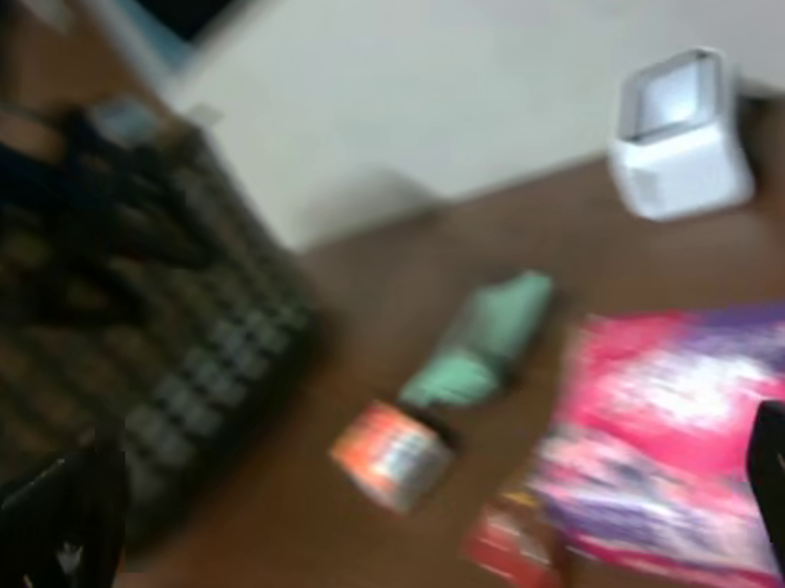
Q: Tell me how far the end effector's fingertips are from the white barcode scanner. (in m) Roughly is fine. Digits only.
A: 0.42
